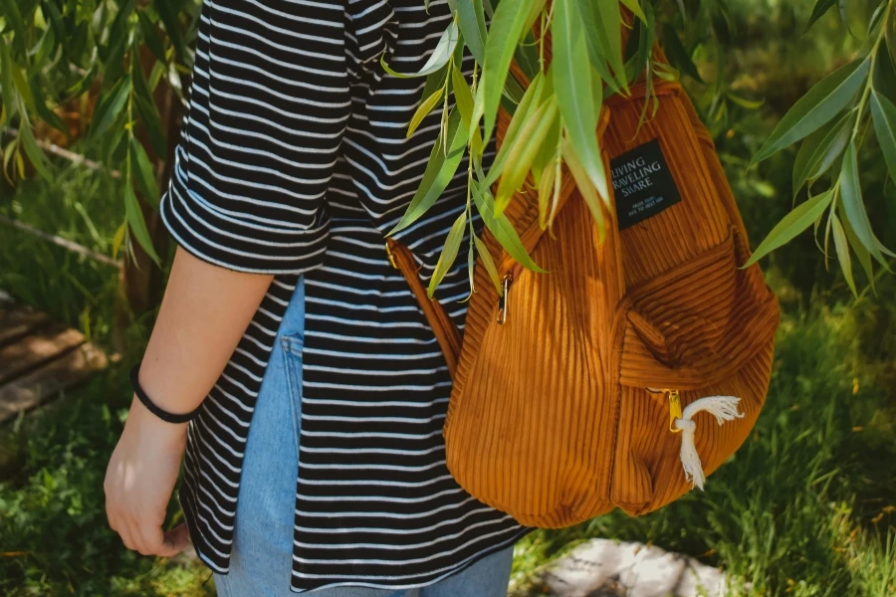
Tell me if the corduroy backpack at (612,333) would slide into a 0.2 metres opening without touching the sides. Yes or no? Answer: no
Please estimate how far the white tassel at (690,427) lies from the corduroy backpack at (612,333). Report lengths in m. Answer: approximately 0.104 metres
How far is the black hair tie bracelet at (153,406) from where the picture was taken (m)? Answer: approximately 1.233 metres
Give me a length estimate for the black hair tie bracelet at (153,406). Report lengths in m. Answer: approximately 0.060 metres
